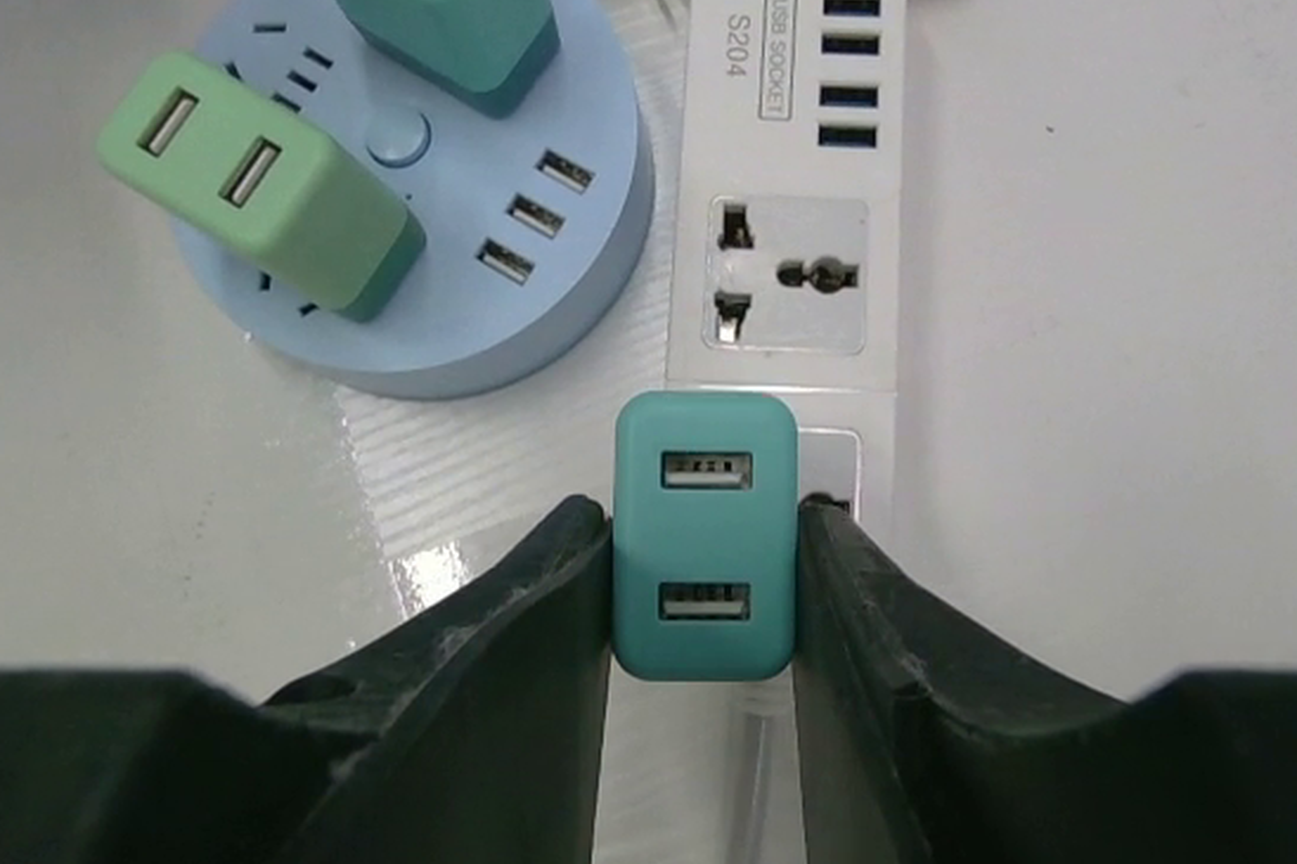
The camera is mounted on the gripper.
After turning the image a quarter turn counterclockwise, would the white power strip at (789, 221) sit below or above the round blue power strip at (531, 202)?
Above
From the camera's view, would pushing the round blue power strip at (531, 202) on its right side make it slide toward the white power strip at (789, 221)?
No
